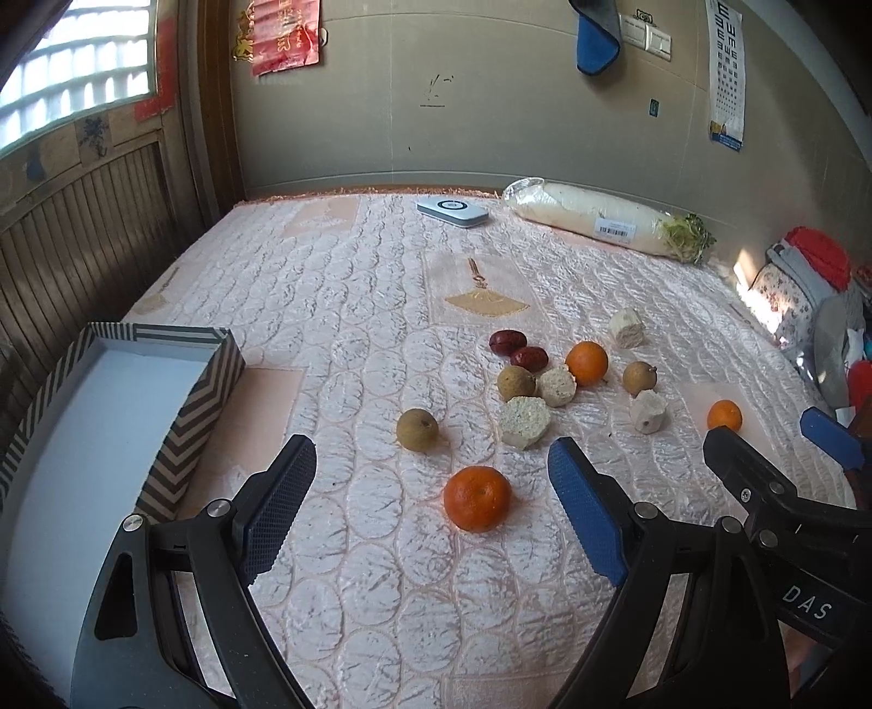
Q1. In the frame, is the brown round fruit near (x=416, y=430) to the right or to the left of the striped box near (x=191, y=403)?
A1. right

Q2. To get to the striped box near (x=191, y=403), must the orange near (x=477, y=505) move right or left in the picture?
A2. left

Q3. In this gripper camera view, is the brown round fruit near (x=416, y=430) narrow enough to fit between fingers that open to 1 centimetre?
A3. No

